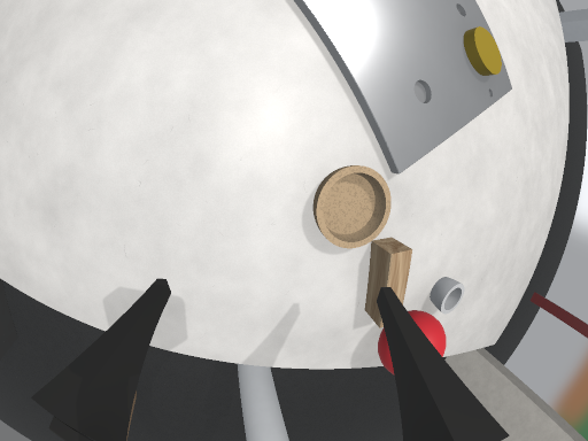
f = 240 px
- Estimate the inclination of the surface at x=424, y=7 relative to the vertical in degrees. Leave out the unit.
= 90
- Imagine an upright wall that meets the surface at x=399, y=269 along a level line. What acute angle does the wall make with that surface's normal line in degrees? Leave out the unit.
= 0
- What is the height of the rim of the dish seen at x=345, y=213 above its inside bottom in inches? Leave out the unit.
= 0.5
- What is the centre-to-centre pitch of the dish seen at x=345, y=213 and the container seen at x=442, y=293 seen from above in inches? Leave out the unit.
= 6.2
